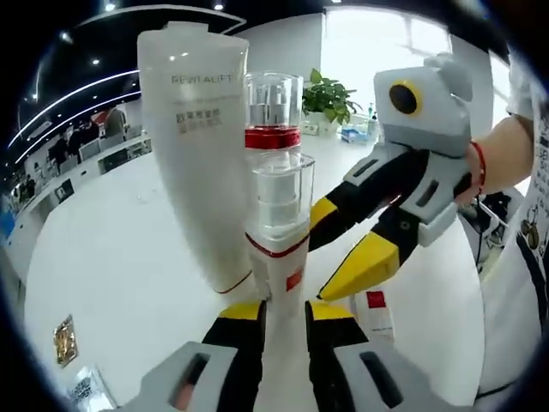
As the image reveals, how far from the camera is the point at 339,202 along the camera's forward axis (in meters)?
0.13

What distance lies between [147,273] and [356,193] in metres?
0.22

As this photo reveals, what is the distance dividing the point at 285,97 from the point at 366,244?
9.9cm

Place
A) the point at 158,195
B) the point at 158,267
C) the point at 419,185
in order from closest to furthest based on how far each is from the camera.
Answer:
1. the point at 419,185
2. the point at 158,267
3. the point at 158,195

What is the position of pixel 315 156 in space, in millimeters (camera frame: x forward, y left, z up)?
(503, -95, 174)

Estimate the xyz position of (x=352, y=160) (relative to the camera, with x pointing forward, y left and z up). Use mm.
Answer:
(497, -211, 166)

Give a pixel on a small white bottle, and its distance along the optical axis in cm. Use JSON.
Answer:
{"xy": [279, 232], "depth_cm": 8.4}

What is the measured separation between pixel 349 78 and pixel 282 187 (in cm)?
236.7

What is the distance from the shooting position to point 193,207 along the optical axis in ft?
0.26

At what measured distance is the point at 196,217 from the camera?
0.270ft

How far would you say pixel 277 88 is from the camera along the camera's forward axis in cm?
9.1

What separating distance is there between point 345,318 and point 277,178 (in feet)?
0.24

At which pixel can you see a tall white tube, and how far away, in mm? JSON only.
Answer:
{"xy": [193, 154], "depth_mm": 67}

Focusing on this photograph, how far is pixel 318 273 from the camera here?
0.17 m

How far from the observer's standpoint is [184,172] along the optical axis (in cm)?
6.8

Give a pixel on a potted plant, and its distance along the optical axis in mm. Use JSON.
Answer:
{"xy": [326, 94], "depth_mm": 737}

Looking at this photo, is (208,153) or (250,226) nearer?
(208,153)

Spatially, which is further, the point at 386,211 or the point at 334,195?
the point at 334,195

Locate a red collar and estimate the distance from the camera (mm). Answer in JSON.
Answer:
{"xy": [273, 138], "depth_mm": 100}

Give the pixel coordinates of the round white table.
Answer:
(111, 258)

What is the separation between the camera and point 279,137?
10.1cm

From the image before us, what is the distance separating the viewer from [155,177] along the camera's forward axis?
15.06 inches

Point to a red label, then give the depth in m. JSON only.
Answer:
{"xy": [376, 299], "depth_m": 0.143}
